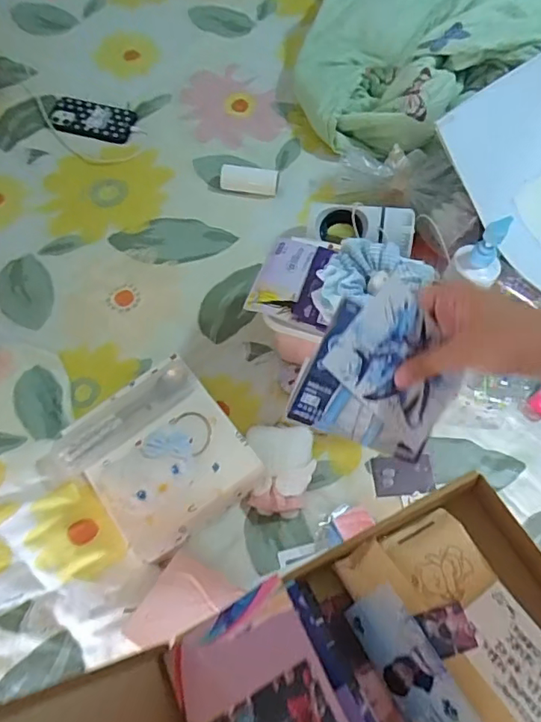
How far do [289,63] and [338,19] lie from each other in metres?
0.118

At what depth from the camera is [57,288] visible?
0.870 metres

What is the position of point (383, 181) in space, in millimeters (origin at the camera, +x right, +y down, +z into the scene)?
(193, -305, 916)

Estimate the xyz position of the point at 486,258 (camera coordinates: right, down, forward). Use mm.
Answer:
(283, -134, 704)

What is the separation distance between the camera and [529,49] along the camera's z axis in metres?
0.858

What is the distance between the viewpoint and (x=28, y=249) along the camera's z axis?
36.04 inches

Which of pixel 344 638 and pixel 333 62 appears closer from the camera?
pixel 344 638

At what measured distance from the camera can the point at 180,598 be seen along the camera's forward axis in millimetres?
582

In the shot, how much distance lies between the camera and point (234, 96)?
1.073m

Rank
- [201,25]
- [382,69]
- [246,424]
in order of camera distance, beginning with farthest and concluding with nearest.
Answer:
[201,25]
[382,69]
[246,424]

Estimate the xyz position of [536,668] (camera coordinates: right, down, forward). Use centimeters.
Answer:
(17.4, 20.0, 35.0)

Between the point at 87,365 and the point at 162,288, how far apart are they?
17.5 centimetres

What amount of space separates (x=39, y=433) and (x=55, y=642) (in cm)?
26.2

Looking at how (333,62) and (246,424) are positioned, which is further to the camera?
(333,62)

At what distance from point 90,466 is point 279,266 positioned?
0.356m

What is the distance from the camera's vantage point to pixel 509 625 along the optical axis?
0.363m

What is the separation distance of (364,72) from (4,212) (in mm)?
708

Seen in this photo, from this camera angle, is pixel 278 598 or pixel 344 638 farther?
pixel 344 638

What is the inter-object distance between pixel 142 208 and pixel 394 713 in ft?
2.792

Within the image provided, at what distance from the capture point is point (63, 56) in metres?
1.111

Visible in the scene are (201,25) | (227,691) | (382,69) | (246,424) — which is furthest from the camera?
(201,25)

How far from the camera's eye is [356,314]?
1.321 feet

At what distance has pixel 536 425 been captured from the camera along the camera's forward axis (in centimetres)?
78.6
